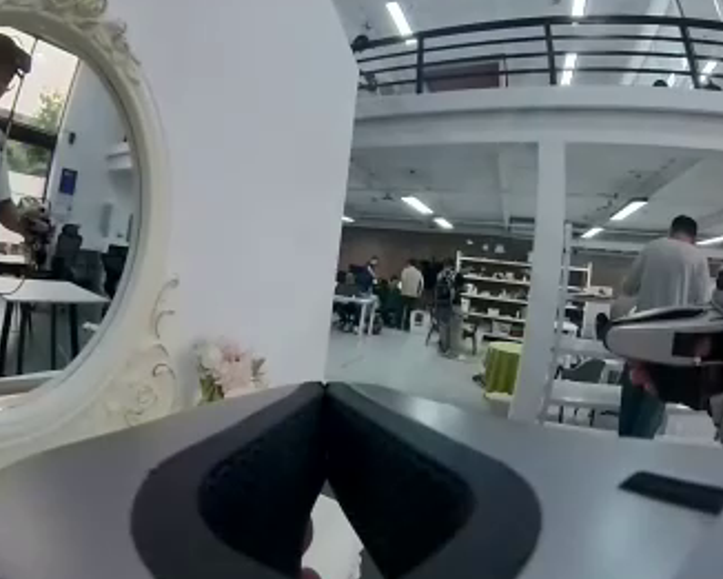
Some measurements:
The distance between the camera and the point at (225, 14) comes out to 0.519 m.
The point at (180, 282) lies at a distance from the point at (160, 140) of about 0.266 m.
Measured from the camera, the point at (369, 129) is 2.983 m away.
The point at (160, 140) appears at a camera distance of 0.472 m.
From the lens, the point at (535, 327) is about 2.534 m away.
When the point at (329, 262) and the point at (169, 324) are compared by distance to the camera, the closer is the point at (169, 324).
